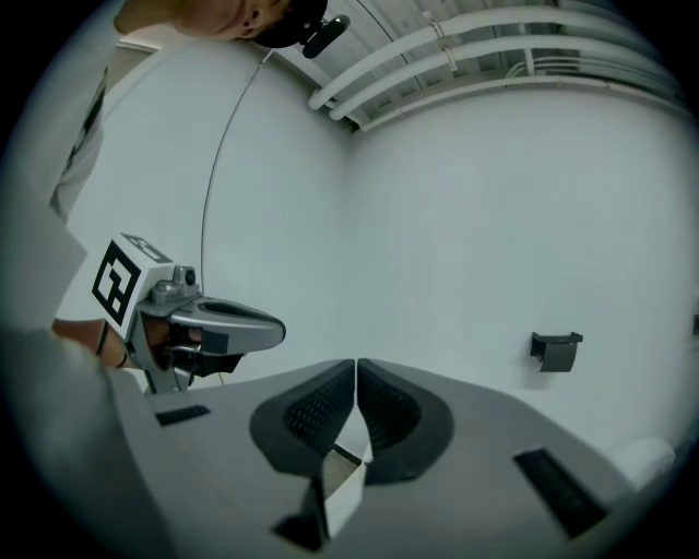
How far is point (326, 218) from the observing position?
996 mm

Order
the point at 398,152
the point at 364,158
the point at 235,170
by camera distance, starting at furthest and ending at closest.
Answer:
the point at 364,158, the point at 398,152, the point at 235,170

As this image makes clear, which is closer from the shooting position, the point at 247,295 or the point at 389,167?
the point at 247,295

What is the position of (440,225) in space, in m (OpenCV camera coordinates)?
(0.417, -0.256, 0.714)

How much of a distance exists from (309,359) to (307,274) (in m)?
0.487

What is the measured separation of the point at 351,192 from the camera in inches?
43.85

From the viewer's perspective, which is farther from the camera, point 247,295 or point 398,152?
point 398,152

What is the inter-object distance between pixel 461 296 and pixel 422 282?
0.189 metres

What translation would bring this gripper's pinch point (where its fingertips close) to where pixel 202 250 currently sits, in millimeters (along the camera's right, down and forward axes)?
(-562, -161, 384)

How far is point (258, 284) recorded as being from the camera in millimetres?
670

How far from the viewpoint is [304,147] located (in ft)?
2.776

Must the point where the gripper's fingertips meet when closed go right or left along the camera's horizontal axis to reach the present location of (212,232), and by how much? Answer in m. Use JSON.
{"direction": "left", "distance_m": 0.544}

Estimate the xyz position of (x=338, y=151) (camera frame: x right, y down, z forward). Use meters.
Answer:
(-0.118, -0.989, 1.084)

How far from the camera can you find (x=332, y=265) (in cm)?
103.6

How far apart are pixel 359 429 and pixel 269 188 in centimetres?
146.2

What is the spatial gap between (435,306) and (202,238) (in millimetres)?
1003

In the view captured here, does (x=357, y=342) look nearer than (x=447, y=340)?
No

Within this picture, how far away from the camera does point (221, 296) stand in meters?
0.545

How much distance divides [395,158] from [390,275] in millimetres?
765

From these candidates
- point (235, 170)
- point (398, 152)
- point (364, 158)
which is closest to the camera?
point (235, 170)

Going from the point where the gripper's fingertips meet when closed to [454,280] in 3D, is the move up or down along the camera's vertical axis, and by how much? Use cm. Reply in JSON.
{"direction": "up", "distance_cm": 4.9}

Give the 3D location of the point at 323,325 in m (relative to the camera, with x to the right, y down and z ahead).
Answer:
(-0.178, 0.284, 0.965)

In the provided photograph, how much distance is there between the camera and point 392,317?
821mm

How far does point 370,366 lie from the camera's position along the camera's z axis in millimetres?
97

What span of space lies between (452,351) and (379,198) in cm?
92.3

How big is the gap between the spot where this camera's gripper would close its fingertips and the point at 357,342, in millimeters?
891

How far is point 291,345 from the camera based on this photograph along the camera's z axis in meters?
0.787
